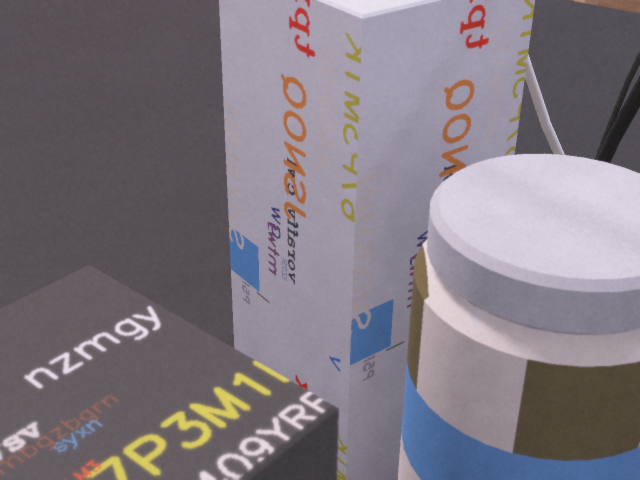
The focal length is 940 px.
Prompt: Verify: point x=125, y=183 has smaller depth from the camera than point x=555, y=225. True or false?
Response: false

Prompt: how far between point x=215, y=192 and point x=408, y=315
Response: About 26.8 centimeters apart.

Prompt: At what distance from the camera does point x=408, y=315 appear?
Response: It's about 30.6 centimeters away.

Prompt: How far off is point x=397, y=185 from point x=503, y=479?
Response: roughly 9.0 centimeters

Prompt: How far from the camera would you say point x=215, y=192 is?
Response: Its depth is about 55.3 centimeters.

